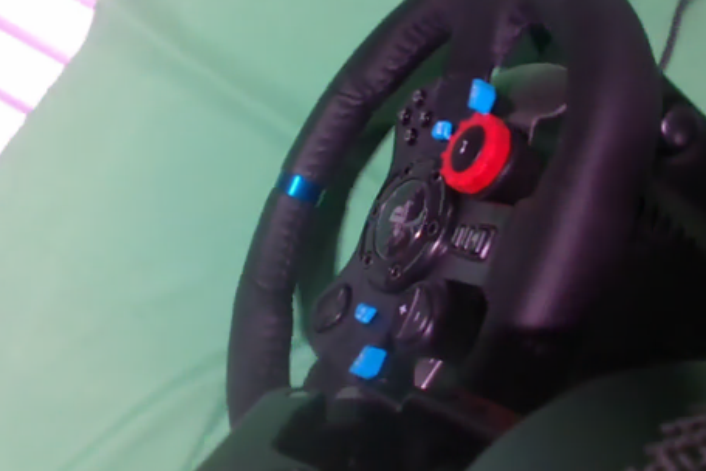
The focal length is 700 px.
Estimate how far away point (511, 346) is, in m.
0.23
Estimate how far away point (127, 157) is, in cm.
50.9
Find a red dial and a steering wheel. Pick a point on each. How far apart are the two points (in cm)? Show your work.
Red dial: at (480, 147), depth ≈ 29.6 cm
Steering wheel: at (476, 276), depth ≈ 27.4 cm
Gap in the image plane ≈ 5.2 cm
Depth gap = 29.6 − 27.4 = 2.2 cm
Straight-line distance = √(gap in the image plane² + depth gap²) = √(5.2² + 2.2²) = 5.6 cm
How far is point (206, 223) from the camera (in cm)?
50.4
